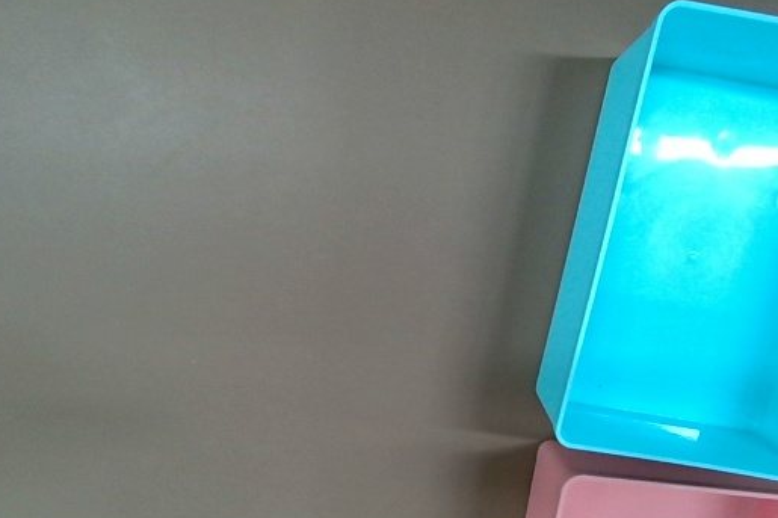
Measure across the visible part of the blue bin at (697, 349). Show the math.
True size ≈ 32.3 cm
Edges: (688, 465), (761, 16)
Size in pixels = √((761 − 688)² + (465 − 16)²) = 455 px
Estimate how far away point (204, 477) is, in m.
0.571
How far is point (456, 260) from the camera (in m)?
0.523
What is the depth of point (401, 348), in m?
0.541
